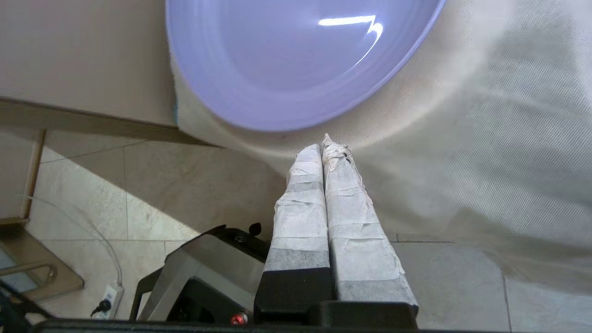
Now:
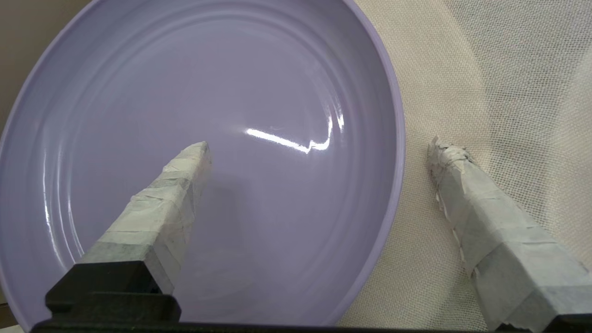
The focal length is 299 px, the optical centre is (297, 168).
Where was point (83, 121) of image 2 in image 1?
out of view
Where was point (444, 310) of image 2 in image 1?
[473, 81]
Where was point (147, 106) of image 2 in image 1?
out of view
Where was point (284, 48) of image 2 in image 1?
out of view
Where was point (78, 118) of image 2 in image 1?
out of view
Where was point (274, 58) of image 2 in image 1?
out of view
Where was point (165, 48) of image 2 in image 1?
out of view
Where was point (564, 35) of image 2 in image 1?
out of view
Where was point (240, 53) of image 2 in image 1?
out of view
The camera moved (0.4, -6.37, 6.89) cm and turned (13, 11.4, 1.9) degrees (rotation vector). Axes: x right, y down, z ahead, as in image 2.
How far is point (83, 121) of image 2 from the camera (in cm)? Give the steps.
Same point in image 1: out of view, so can't triangulate
Depth by eye ≈ 16.1 cm
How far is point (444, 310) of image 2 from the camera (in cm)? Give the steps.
Same point in image 1: (473, 81)
Lens distortion: small
With the camera's turn undone = (473, 81) rotated by (-13, -11.4, -1.9) degrees = (394, 151)
Shift in y = 151 - 310 = -159 px
Pixels from centre = 151 - 168 = -17 px
Depth = (focal length × move down - pixels from centre × move ahead) / shift = (299 × (-6.37) - (-17) × 6.89) / (-159) = (-1904.63 - (-117.13)) / (-159) = -1787.5 / (-159) = 11.2 cm
